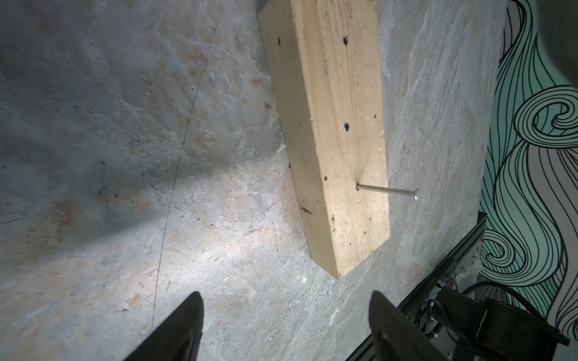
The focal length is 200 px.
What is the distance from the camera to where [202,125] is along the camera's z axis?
135mm

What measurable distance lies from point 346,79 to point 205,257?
0.157m

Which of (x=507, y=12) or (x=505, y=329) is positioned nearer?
(x=505, y=329)

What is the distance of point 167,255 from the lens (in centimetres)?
13.6

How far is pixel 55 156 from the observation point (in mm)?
101

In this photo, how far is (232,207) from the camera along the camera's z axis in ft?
0.509

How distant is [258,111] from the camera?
15.3 cm

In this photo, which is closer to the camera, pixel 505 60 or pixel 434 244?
pixel 434 244

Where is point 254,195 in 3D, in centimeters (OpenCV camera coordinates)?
(-2.4, 0.8, 16.3)

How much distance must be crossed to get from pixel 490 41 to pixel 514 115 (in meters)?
0.199

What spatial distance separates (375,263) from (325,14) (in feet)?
0.893

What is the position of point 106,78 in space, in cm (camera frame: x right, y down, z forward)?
(-9.4, -5.2, 10.7)

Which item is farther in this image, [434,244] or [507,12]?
[507,12]

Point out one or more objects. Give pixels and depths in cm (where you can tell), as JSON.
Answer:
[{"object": "wooden block", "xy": [328, 124], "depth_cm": 14.1}, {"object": "nail", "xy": [386, 189]}]

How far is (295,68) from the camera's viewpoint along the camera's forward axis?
0.128m

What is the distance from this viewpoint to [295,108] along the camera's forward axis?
0.467 feet

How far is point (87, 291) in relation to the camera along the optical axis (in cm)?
11.6

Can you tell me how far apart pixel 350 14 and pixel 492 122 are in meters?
0.578
